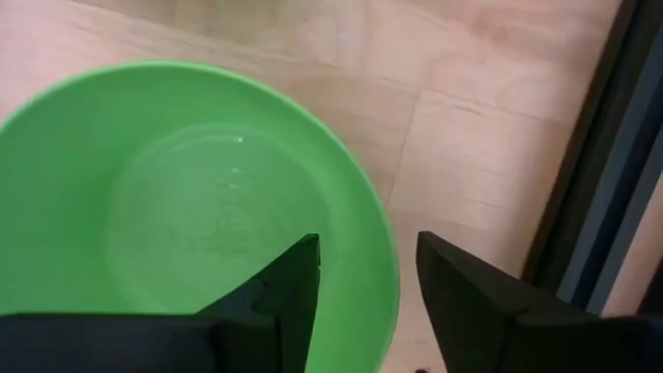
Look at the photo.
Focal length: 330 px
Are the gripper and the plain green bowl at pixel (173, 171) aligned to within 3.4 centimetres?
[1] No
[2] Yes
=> 1
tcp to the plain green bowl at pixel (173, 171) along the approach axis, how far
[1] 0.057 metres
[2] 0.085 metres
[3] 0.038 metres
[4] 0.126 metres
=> 3
